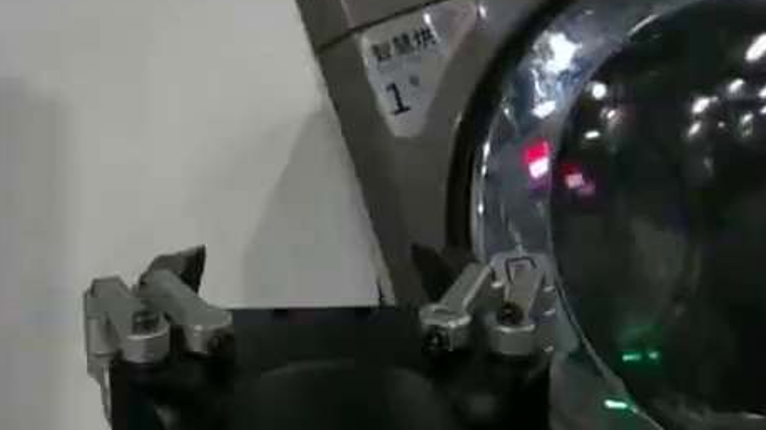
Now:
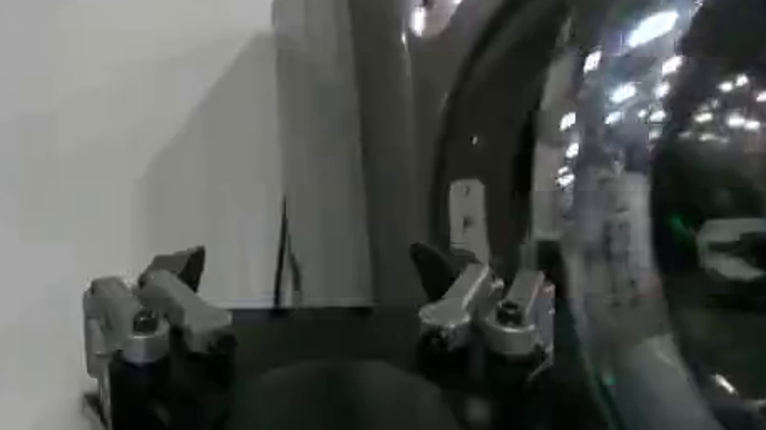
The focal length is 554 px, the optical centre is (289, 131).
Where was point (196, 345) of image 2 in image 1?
on the gripper
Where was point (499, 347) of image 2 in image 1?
on the gripper
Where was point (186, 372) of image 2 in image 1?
on the gripper
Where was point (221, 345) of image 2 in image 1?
on the gripper
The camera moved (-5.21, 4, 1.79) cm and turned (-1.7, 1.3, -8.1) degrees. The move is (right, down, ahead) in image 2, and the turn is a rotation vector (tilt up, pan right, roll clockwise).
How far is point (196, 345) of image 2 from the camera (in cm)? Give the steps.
Match in image 1: it moves with the camera, so can't triangulate
Depth ≈ 12.7 cm
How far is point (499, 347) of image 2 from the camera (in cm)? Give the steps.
Match in image 1: it moves with the camera, so can't triangulate
Depth ≈ 13.2 cm
